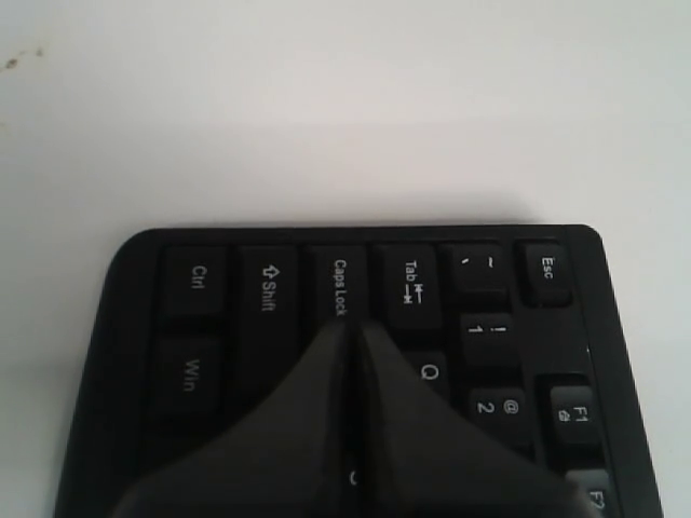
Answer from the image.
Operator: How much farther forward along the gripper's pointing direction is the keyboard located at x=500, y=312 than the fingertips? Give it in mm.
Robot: 26 mm
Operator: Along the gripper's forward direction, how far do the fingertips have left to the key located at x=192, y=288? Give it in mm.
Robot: 26 mm
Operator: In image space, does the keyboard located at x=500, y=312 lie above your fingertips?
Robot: yes
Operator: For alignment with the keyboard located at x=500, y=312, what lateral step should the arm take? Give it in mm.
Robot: 40 mm right
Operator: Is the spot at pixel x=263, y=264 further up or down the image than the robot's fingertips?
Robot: up
